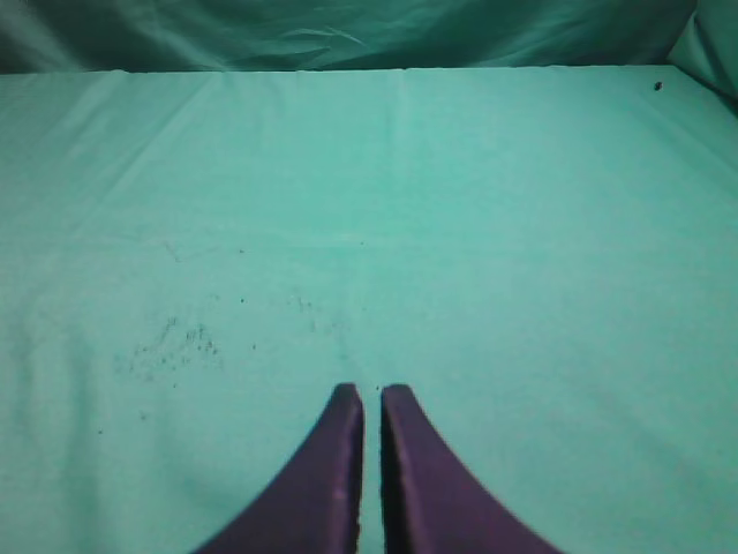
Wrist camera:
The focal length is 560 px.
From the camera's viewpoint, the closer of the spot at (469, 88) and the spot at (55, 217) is the spot at (55, 217).
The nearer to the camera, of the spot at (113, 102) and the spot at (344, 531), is the spot at (344, 531).
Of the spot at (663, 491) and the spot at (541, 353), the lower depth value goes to the spot at (663, 491).
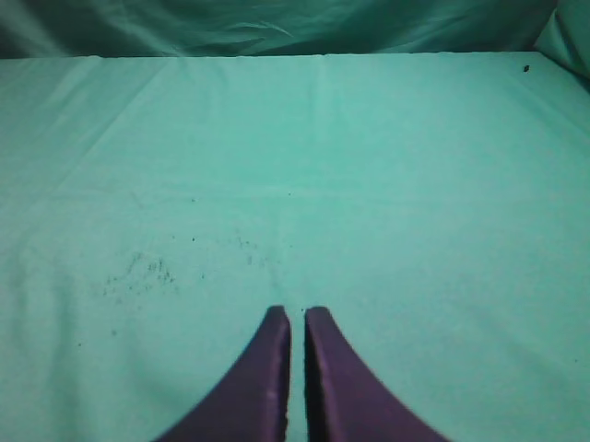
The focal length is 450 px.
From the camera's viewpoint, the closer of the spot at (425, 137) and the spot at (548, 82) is the spot at (425, 137).
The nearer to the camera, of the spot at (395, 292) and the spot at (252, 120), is the spot at (395, 292).
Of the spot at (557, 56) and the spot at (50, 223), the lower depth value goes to the spot at (50, 223).
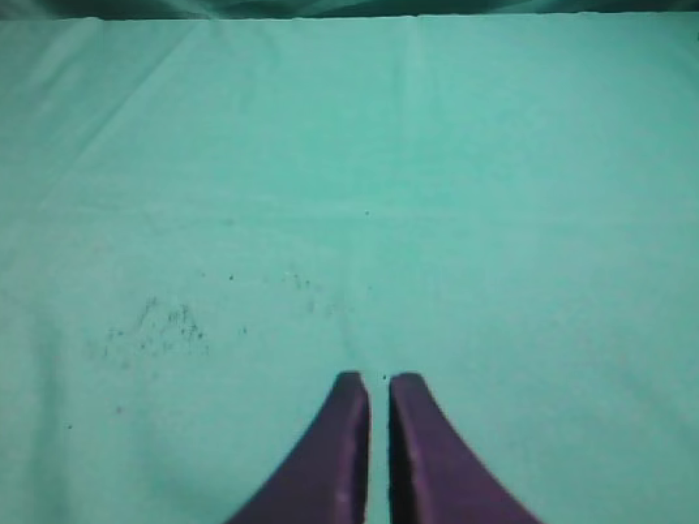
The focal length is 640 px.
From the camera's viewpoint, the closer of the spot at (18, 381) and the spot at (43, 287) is the spot at (18, 381).
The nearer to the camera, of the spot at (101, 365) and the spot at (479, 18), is the spot at (101, 365).
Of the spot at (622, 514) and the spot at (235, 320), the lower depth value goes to the spot at (622, 514).
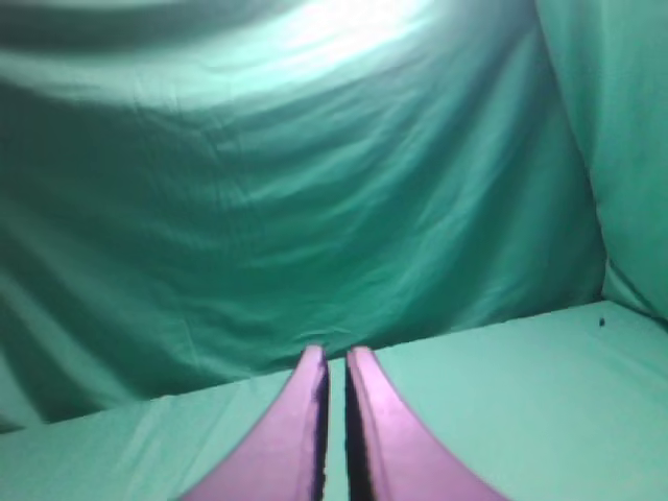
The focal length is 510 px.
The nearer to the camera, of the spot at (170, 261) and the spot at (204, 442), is the spot at (204, 442).
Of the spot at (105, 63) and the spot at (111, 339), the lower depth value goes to the spot at (105, 63).
